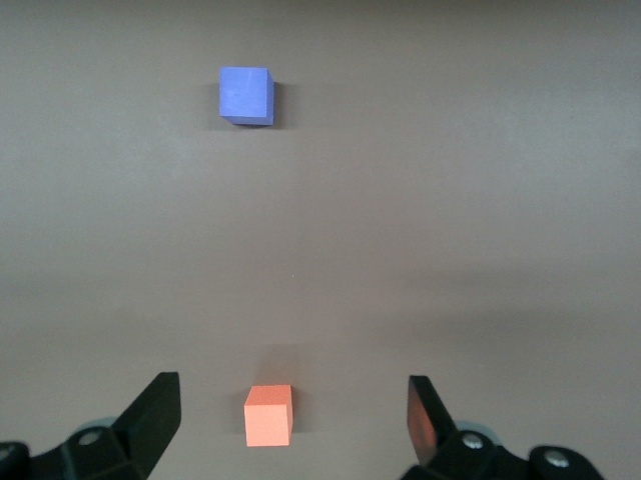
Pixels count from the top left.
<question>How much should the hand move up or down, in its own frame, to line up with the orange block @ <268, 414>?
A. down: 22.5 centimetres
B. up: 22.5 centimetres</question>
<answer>A</answer>
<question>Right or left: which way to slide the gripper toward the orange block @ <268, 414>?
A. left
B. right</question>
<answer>A</answer>
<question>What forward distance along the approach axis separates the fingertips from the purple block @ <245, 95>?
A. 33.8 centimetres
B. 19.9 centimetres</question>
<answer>A</answer>
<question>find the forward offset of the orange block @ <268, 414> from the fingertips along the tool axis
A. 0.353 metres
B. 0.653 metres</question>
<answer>A</answer>
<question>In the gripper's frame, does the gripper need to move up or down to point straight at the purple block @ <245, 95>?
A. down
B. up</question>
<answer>B</answer>
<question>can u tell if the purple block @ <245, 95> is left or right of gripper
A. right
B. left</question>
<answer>B</answer>
